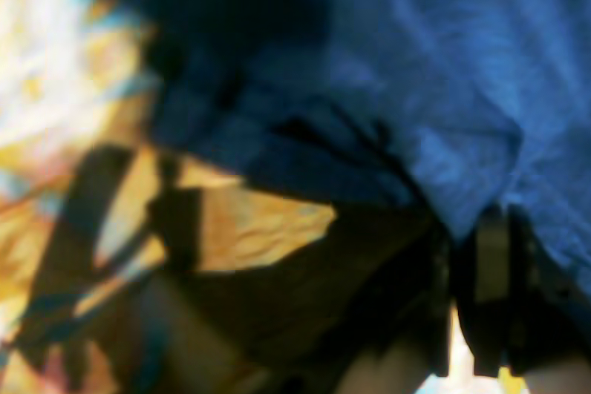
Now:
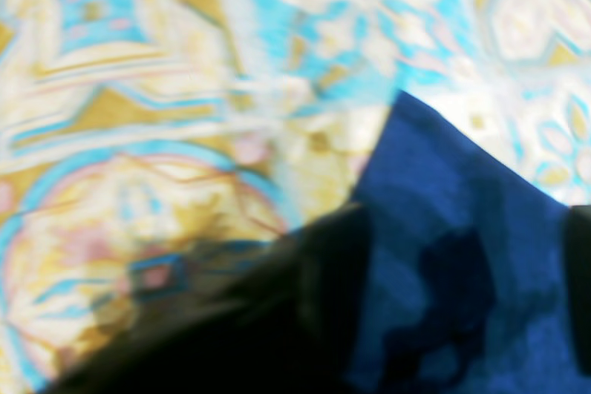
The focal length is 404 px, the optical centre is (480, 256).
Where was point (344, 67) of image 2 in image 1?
out of view
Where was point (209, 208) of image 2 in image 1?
out of view
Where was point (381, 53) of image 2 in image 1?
out of view
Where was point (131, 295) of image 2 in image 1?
out of view
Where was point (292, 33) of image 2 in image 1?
out of view
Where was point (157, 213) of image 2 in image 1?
out of view
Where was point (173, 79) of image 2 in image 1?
out of view
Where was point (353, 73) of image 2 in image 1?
out of view
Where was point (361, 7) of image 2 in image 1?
out of view
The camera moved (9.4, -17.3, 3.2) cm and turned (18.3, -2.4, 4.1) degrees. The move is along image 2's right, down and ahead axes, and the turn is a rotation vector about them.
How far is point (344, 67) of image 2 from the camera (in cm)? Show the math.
In image 1: out of view, so can't triangulate
Estimated depth: about 15.8 cm
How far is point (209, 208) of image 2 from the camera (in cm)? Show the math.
In image 1: out of view, so can't triangulate
Estimated depth: about 13.5 cm
